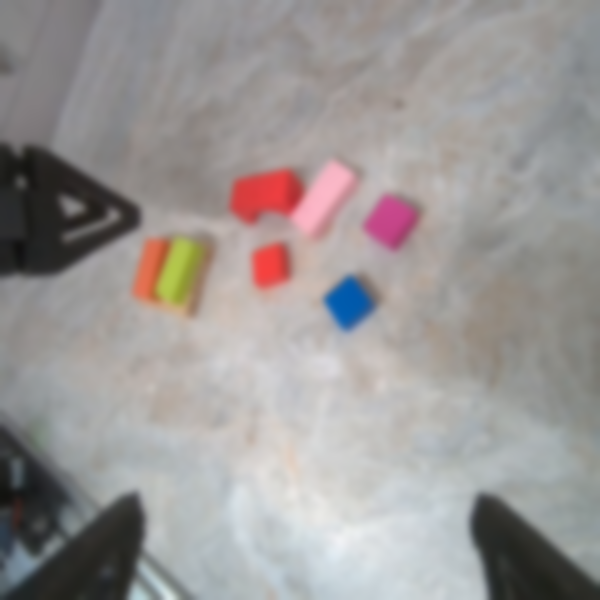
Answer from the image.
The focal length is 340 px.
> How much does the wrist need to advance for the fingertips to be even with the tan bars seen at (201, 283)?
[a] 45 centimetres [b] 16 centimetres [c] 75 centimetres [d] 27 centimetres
d
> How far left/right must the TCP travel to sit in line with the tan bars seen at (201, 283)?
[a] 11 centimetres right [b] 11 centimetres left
b
